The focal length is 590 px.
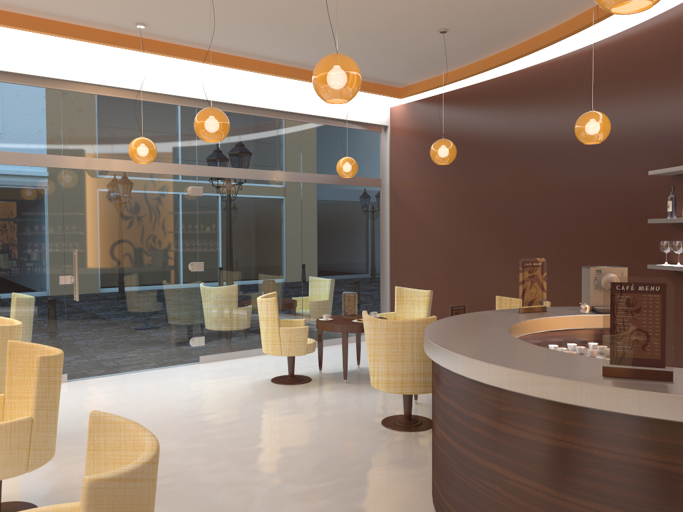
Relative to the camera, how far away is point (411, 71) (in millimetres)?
8268

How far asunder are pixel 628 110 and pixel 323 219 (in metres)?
4.49

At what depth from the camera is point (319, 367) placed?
7297 mm

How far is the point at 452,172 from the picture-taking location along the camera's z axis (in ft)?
28.2

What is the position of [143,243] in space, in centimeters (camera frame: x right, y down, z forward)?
(-248, -16, 743)

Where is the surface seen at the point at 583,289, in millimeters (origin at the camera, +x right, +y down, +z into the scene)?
(1925, 262, 4696)

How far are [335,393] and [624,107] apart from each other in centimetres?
426

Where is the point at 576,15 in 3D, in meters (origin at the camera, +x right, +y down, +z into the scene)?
(2.47, -2.53, 6.21)

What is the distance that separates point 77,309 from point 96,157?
1813 mm

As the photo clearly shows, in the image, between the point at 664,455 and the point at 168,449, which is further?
the point at 168,449

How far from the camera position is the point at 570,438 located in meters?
2.44

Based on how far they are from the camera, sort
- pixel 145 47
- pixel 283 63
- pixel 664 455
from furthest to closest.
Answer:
pixel 283 63 > pixel 145 47 > pixel 664 455

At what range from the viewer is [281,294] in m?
8.63

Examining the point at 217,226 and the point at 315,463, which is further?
the point at 217,226

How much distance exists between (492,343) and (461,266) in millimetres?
5383

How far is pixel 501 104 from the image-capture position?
7.81 meters

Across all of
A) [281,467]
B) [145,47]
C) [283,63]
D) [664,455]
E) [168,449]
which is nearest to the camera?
[664,455]

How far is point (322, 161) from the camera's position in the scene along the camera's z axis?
9.01 m

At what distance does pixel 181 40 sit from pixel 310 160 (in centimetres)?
264

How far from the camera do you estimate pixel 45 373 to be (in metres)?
3.39

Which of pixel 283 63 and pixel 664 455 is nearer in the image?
pixel 664 455

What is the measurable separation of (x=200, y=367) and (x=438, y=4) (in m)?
5.16

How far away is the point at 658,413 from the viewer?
219cm
